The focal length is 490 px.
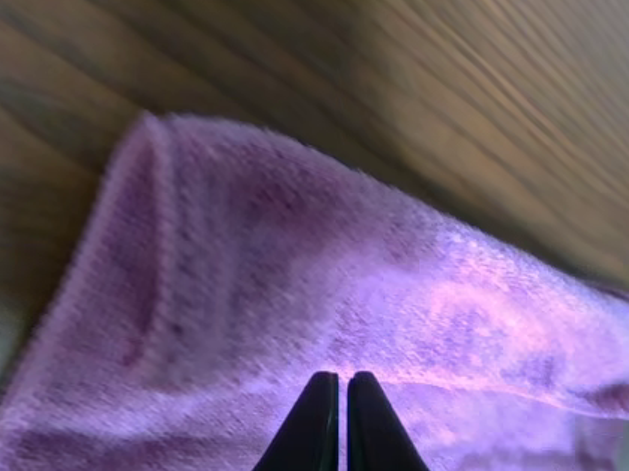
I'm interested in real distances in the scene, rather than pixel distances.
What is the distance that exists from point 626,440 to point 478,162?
0.796 feet

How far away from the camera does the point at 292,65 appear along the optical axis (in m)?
0.139

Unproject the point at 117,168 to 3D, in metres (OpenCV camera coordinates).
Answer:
(-0.045, -0.016, 0.114)

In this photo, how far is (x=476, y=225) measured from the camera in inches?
7.73

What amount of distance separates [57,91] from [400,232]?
0.327 ft

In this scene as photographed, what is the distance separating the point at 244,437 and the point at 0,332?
0.070m

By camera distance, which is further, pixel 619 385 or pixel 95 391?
pixel 619 385

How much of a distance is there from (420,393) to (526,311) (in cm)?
5.6

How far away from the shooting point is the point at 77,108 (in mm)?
112

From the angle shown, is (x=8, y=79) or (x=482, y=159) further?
(x=482, y=159)

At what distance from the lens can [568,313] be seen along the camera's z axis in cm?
20.8

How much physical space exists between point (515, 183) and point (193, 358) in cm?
15.3

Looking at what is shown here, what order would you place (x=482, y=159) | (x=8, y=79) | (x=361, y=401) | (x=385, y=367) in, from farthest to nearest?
1. (x=482, y=159)
2. (x=385, y=367)
3. (x=8, y=79)
4. (x=361, y=401)

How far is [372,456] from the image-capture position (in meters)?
0.062

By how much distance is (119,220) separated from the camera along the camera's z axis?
0.116 metres

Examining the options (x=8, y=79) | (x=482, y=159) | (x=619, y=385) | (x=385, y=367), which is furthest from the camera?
(x=619, y=385)

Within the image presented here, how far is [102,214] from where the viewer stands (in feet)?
0.375

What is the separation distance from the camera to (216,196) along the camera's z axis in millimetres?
125

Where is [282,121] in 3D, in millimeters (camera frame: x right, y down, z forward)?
(-9, -33, 141)

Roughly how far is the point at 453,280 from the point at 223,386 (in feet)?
0.279

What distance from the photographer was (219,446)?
0.460 ft

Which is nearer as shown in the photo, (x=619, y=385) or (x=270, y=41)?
(x=270, y=41)

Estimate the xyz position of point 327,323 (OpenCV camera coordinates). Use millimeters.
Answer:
(4, 27, 150)
